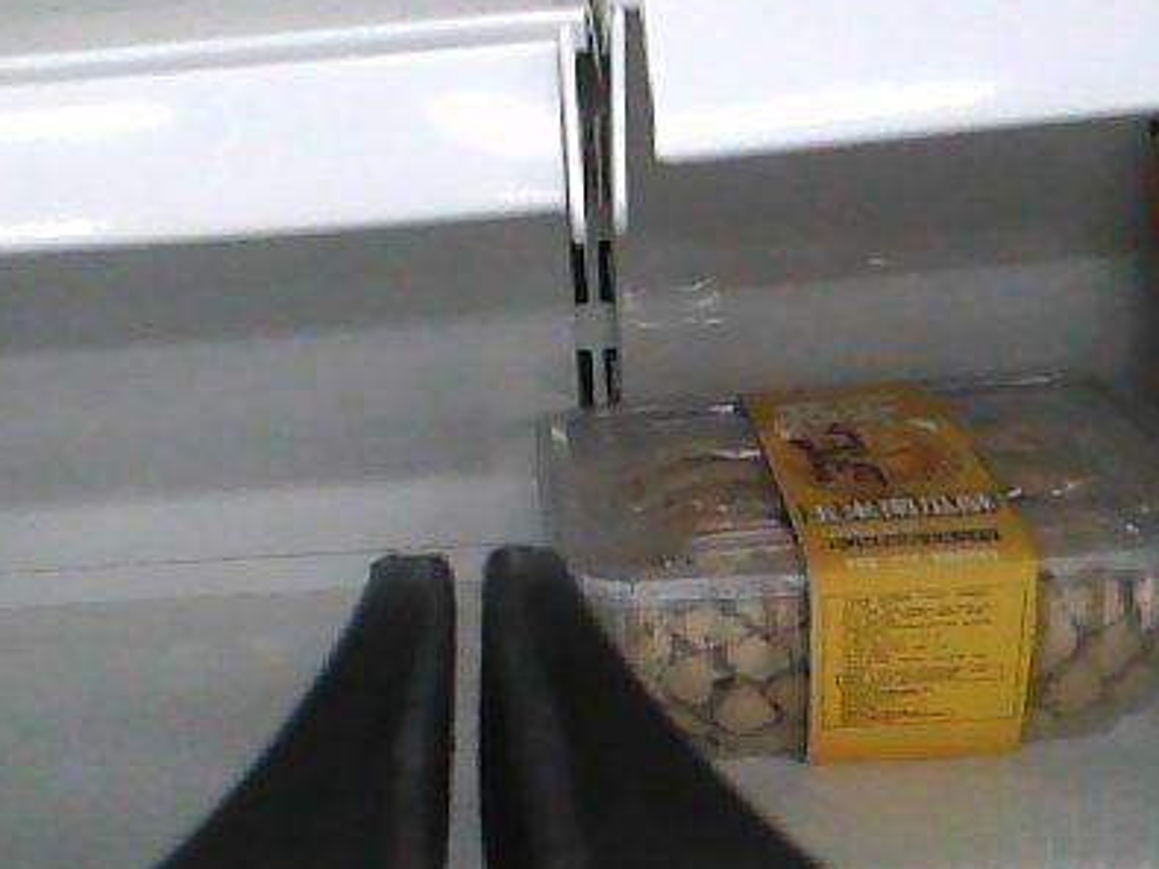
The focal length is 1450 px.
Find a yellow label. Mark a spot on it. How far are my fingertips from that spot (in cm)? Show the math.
Where the fingertips would meet: at (452, 655), depth ≈ 12.0 cm
Yellow label: at (916, 550), depth ≈ 47.4 cm
Ahead = object depth - fingertip depth = 47.4 - 12.0 = 35.4 cm
Right of the fingertips ≈ 15.1 cm
Down from the fingertips ≈ 5.4 cm
Distance = √(ahead² + right² + down²) = √(35.4² + 15.1² + 5.4²) = 38.9 cm
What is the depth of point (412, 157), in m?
0.249
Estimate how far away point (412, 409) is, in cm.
64.5
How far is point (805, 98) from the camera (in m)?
0.230
